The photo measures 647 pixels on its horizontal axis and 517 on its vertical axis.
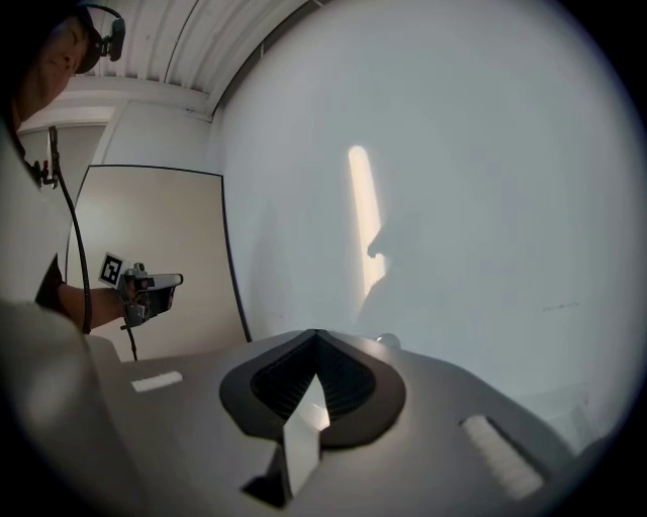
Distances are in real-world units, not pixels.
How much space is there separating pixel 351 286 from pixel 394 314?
0.12 m

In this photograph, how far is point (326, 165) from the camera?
0.38 meters

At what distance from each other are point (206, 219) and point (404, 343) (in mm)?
1071

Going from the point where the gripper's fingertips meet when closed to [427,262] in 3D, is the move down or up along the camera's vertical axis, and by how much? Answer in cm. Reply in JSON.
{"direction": "up", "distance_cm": 3.9}

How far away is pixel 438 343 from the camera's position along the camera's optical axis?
0.24 meters

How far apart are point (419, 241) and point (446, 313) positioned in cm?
14.8

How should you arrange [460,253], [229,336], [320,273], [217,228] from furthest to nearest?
[217,228], [229,336], [320,273], [460,253]

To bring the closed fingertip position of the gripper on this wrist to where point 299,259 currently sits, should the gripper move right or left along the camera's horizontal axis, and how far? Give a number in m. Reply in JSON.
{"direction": "left", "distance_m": 0.053}

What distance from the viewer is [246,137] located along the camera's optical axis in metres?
0.70

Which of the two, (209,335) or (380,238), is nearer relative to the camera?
(380,238)

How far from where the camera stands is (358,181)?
33.1cm

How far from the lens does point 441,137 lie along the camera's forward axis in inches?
8.15

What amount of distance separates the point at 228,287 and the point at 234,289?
0.106 feet

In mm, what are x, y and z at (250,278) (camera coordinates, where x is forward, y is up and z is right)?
(699, -113, -333)

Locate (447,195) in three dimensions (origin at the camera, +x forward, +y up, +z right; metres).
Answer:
(0.220, 0.108, 0.232)

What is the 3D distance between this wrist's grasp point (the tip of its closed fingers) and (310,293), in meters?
0.35

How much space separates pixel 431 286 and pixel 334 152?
1.282 feet

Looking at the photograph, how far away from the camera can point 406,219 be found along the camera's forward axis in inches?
10.75

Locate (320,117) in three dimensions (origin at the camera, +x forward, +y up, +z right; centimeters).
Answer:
(37.9, 42.3, 0.5)

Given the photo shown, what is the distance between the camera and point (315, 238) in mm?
423

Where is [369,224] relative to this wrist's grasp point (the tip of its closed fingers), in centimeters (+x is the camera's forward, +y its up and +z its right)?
(21.7, 11.9, 11.7)

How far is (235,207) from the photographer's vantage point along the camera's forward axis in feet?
2.56

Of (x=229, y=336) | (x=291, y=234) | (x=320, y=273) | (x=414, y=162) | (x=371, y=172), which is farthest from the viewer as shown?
(x=229, y=336)

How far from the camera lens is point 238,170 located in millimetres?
754

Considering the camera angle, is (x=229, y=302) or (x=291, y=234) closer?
(x=291, y=234)

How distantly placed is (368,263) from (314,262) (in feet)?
0.52

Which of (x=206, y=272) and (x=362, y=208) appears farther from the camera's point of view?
(x=206, y=272)
